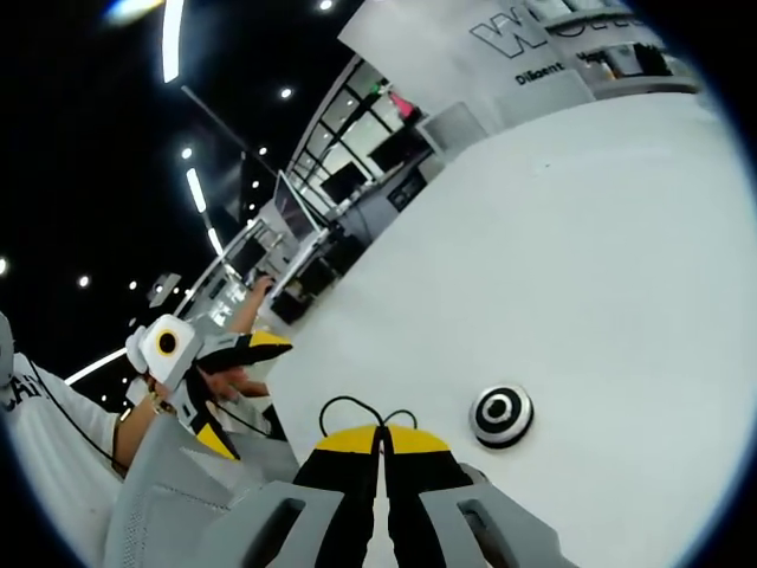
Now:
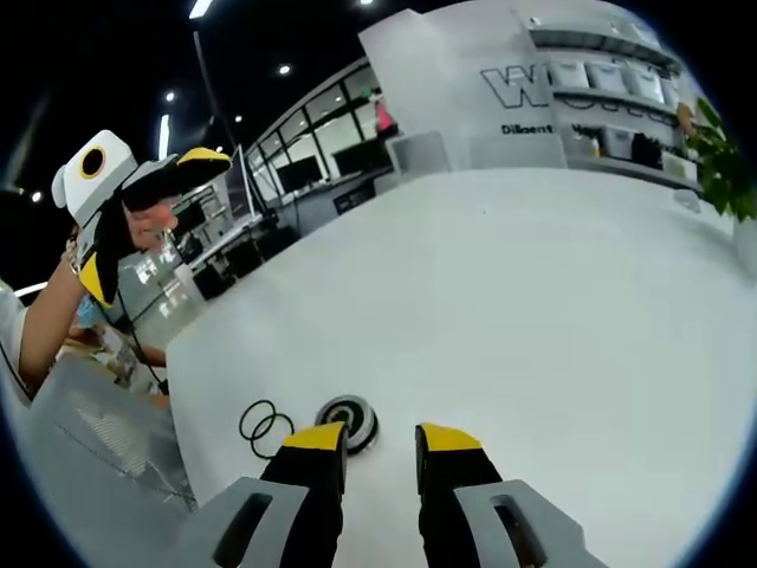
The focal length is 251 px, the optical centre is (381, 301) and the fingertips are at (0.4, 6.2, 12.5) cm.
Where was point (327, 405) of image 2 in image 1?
[478, 398]
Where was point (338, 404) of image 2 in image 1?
[492, 393]
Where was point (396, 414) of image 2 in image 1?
[548, 398]
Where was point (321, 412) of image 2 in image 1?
[473, 407]
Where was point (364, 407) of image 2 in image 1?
[521, 392]
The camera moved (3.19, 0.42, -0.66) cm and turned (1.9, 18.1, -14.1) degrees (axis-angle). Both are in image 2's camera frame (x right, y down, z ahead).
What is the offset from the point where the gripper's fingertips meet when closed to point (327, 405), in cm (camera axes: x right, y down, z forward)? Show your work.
Match in image 1: (478, 398)
Lens distortion: too large to triangulate
Estimated depth ≈ 16.4 cm
Right of the camera ≈ -3.9 cm
Down from the camera ≈ 7.3 cm
From the fingertips = (right, down, depth) − fingertips = (-3.9, 7.3, 16.4) − (0.4, 6.2, 12.5) = (-4.3, 1.1, 3.9) cm
If I closed now, would that point be between the fingertips? no
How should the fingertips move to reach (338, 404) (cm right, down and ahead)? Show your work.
Match in image 1: (492, 393)
Lens distortion: too large to triangulate
Estimated depth ≈ 16.1 cm
Right of the camera ≈ -2.9 cm
Down from the camera ≈ 7.1 cm
From the fingertips = (right, down, depth) − fingertips = (-2.9, 7.1, 16.1) − (0.4, 6.2, 12.5) = (-3.3, 0.9, 3.6) cm
If I closed now, would that point be between the fingertips? no
